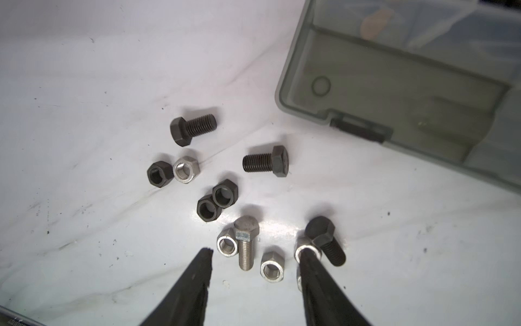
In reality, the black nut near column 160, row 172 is 1.1 inches wide.
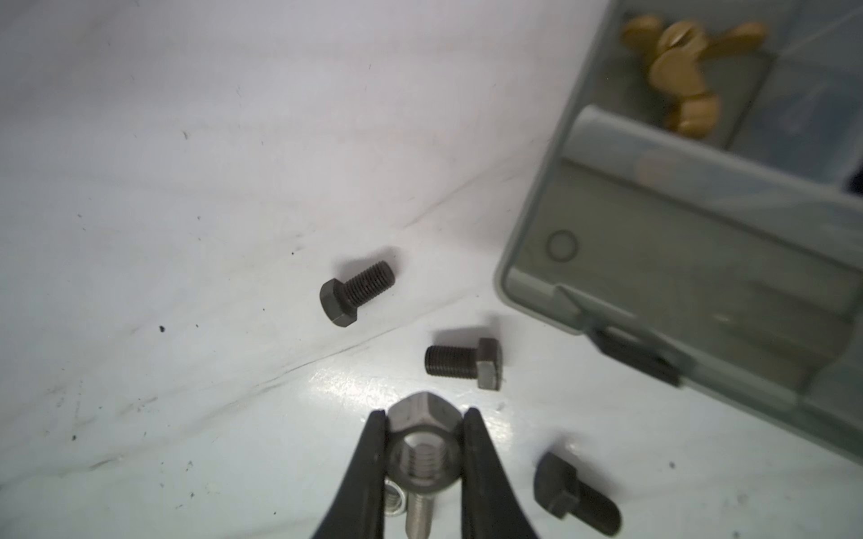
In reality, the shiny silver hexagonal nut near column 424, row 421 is 0.8 inches wide.
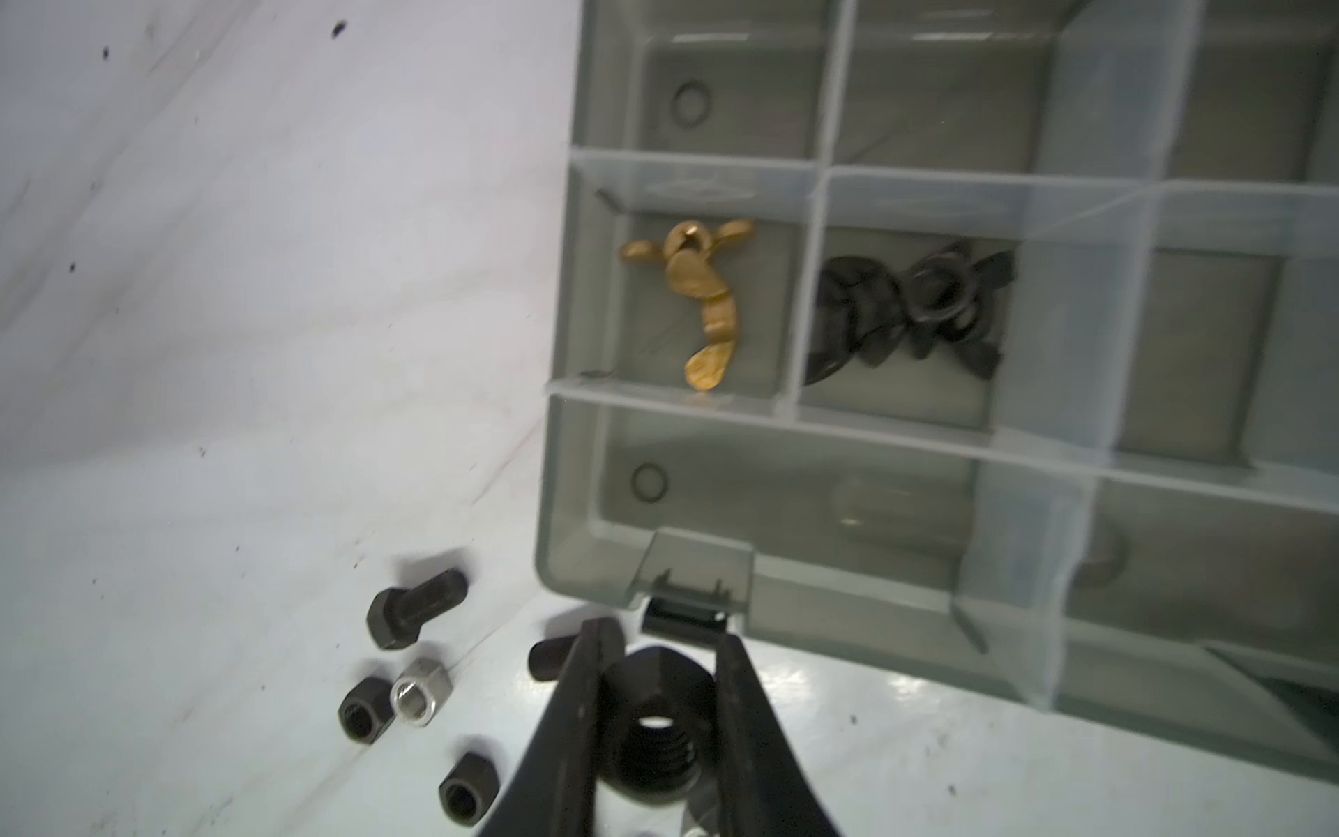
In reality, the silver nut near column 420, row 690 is 0.9 inches wide.
